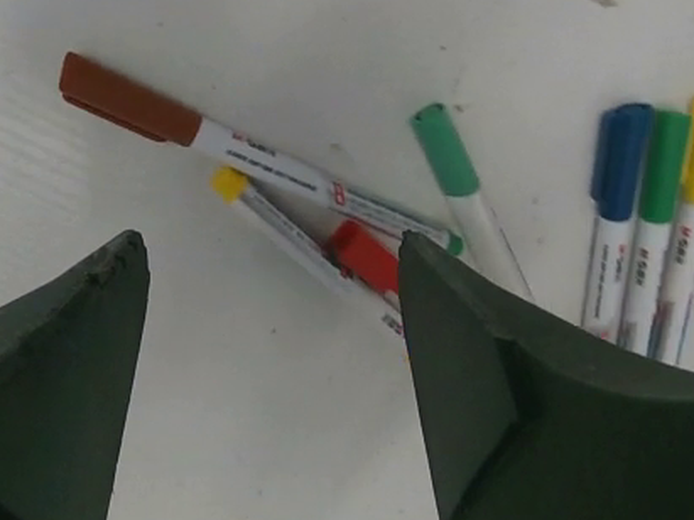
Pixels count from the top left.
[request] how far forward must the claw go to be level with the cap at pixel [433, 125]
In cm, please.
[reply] 6cm
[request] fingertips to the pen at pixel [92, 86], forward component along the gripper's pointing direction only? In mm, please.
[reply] 54mm
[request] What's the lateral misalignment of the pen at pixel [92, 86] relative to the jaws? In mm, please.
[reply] left 52mm
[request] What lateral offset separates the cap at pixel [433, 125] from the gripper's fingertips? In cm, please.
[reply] right 5cm
